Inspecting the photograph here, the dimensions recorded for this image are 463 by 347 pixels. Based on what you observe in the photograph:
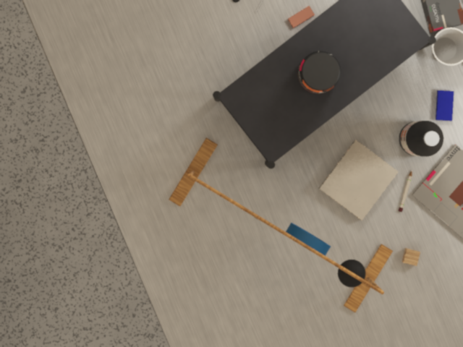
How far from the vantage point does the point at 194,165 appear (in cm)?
378.0

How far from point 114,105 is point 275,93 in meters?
0.431

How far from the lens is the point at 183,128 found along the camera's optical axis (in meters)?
3.791

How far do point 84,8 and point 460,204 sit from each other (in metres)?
0.934

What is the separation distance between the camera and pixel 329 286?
3.798m

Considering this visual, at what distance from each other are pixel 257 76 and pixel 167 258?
50.7 centimetres

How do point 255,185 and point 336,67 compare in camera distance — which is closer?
point 336,67

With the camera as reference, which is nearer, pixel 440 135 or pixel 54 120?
pixel 440 135

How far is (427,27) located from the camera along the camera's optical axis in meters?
3.785

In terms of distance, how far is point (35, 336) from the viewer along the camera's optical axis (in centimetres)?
461.4

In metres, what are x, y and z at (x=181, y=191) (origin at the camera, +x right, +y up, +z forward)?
(-0.111, -0.041, 3.781)

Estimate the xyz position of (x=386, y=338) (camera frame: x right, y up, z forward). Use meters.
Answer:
(0.343, -0.365, 3.800)

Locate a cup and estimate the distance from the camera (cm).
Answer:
[448,46], 378.3 cm

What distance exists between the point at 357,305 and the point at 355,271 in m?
0.351

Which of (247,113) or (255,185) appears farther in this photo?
(255,185)

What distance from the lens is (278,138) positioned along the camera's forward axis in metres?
3.538

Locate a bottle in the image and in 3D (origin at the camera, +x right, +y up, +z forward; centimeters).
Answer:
(421, 138), at (39.1, 7.2, 354.4)

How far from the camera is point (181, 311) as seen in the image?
12.463 ft

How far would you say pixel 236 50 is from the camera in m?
3.787
